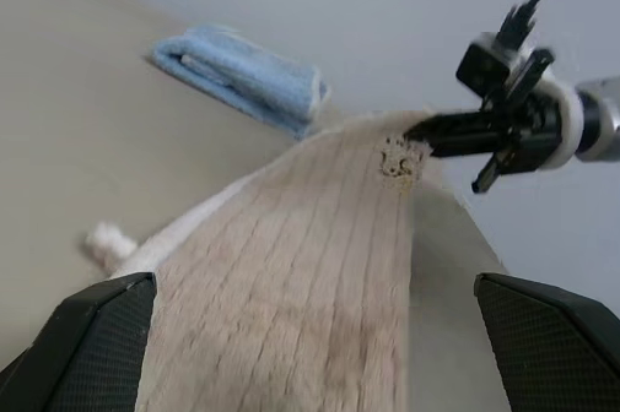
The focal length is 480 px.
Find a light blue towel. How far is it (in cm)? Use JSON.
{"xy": [274, 88], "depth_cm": 46.4}
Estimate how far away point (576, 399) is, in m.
0.070
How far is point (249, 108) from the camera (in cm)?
48.7
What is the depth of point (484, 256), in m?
0.431
